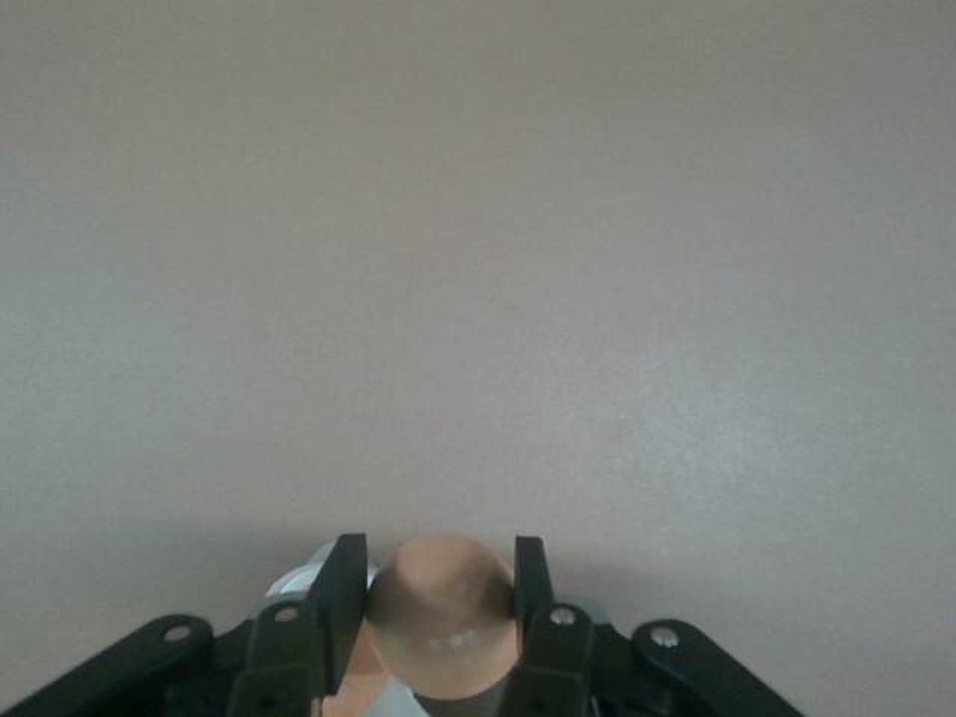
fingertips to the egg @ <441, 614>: 2 centimetres
